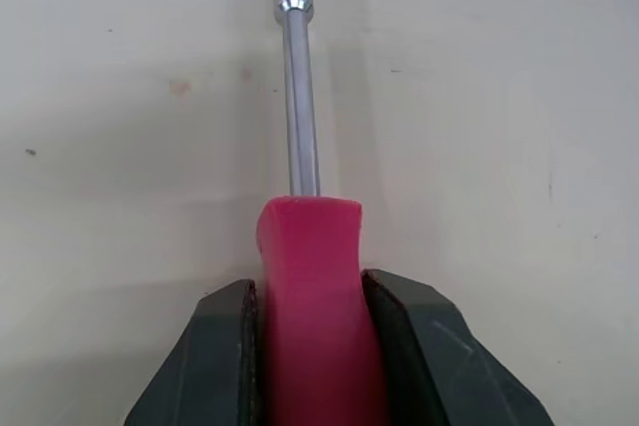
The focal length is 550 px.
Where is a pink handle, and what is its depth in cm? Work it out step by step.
Location: (313, 392)
Edges: (267, 389), (384, 381)
Apparent span = √((384 - 267)² + (389 - 381)²) = 117 px
True span ≈ 1.7 cm
Distance = focal length · true span / apparent span = 550 · 1.7 / 117 = 8.0 cm
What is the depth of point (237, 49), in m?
0.128
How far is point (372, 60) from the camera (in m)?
0.128
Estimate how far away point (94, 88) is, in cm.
12.4
